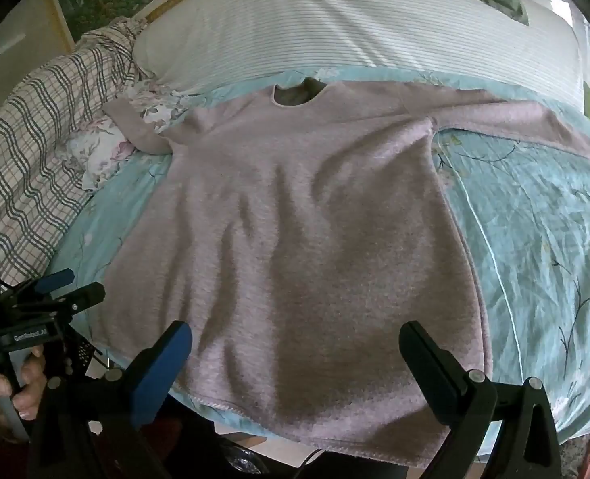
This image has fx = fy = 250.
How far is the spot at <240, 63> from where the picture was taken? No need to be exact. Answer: 49 centimetres
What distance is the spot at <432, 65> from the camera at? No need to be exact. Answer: 38 centimetres
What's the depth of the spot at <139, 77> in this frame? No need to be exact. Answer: 67 centimetres
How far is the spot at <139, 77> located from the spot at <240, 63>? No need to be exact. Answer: 54 centimetres
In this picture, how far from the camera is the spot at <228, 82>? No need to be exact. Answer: 53 centimetres
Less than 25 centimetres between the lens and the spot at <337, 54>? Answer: Nope
